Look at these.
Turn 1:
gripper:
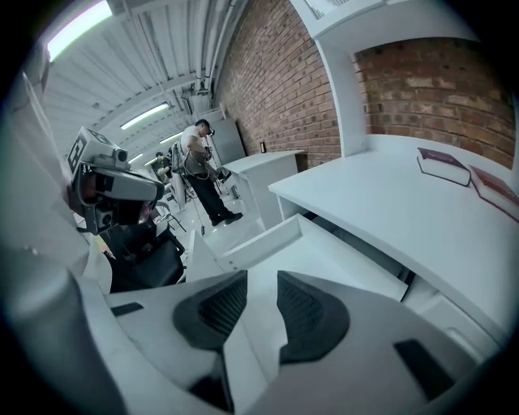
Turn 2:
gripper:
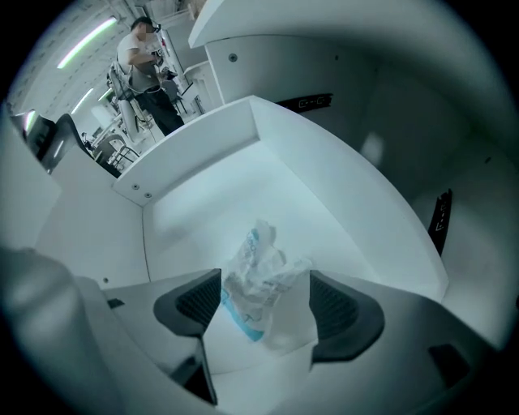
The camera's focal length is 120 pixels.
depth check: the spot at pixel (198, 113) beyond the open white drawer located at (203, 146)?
yes
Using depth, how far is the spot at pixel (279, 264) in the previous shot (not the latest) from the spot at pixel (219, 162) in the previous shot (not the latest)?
213.4 centimetres
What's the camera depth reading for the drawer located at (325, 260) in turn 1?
32.1 centimetres
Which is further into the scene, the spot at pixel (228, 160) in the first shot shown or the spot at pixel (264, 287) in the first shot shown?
the spot at pixel (228, 160) in the first shot shown
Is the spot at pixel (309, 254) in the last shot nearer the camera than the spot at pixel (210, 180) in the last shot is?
yes
